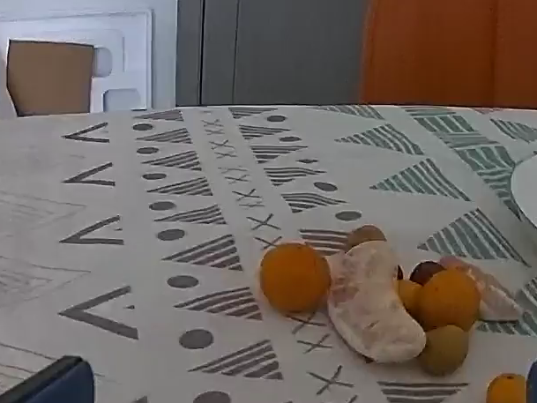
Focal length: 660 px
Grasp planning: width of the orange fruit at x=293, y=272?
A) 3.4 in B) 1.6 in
B
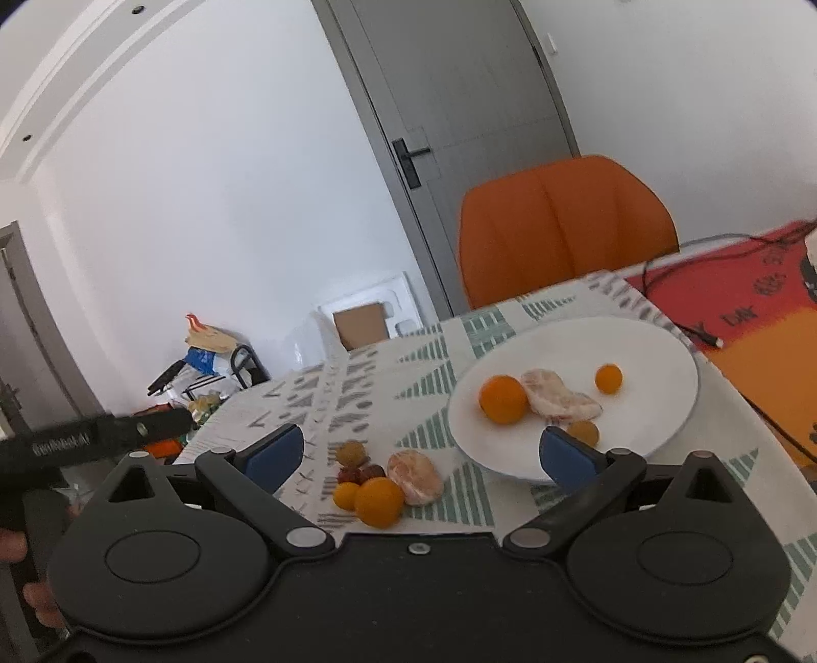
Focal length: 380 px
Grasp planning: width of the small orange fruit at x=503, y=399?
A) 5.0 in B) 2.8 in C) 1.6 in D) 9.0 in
C
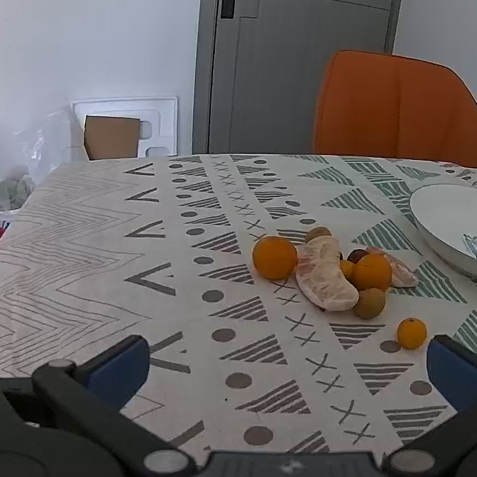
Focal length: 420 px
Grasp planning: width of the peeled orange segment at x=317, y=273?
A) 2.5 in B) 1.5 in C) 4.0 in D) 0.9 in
B
